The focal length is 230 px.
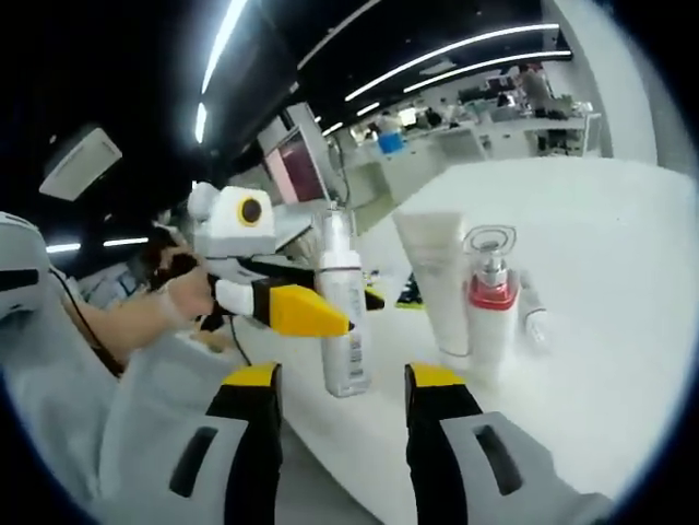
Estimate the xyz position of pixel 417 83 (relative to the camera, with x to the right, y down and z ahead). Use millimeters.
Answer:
(1599, -3994, 3817)

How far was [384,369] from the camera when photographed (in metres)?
0.280

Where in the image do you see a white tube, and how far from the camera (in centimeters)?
(431, 279), 18.2 centimeters

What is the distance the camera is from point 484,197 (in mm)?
566

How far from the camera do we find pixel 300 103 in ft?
13.223

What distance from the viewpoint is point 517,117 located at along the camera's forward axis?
2.414m

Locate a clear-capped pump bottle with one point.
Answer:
[342,287]

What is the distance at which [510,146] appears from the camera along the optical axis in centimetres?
154.2

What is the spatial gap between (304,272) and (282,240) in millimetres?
423

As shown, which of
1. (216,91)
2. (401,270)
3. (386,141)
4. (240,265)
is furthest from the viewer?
(386,141)

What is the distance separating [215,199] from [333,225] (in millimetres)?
119

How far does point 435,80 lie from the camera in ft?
11.788

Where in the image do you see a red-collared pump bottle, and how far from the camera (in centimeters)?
[490,306], 14.1 centimeters

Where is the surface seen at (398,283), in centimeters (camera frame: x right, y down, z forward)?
(9.8, 3.7, 42.5)

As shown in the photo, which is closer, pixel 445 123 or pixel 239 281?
pixel 239 281

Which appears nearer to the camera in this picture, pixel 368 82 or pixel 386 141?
pixel 386 141

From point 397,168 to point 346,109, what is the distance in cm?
303.1

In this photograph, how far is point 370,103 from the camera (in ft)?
14.178

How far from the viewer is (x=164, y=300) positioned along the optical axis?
214 mm

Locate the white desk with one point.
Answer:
(612,284)

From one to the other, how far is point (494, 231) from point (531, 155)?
2.330 m
